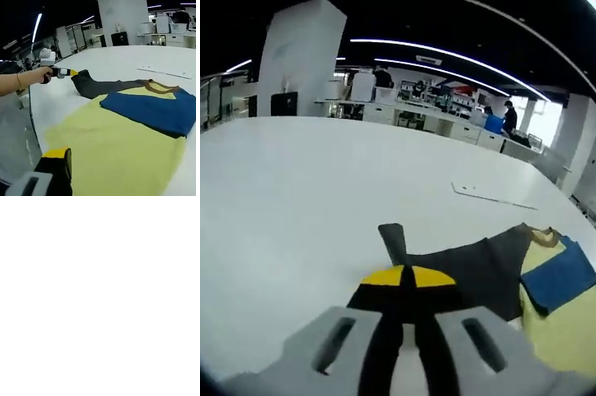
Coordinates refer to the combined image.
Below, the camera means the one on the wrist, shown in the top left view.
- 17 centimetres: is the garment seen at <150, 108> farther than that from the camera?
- Yep
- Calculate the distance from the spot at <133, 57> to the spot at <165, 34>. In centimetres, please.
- Approx. 171.9 centimetres
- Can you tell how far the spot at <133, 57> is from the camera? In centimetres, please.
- Approx. 81.6 centimetres
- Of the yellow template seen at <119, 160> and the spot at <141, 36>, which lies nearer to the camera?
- The yellow template seen at <119, 160>
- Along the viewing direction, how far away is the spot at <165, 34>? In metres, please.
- Approx. 1.814 metres
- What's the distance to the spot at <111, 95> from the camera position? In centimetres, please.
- Approx. 43.1 centimetres
